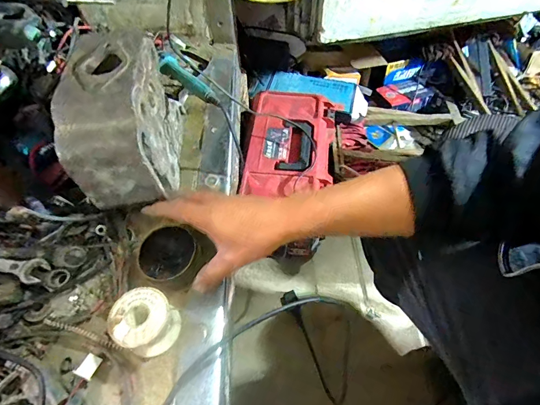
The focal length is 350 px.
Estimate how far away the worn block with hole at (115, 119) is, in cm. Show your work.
Endpoints: (115, 29), (115, 207)
Actual size ≈ 21.4 cm
Apparent size = 207 − 29 = 178 px
Distance from the camera = focal length × actual size ÷ apparent size = 350 × 21.4 ÷ 178 = 42.1 cm
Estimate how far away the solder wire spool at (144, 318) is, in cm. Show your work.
Endpoints: (106, 323), (181, 323)
Actual size ≈ 7.4 cm
Apparent size = 181 − 106 = 75 px
Distance from the camera = focal length × actual size ÷ apparent size = 350 × 7.4 ÷ 75 = 34.5 cm
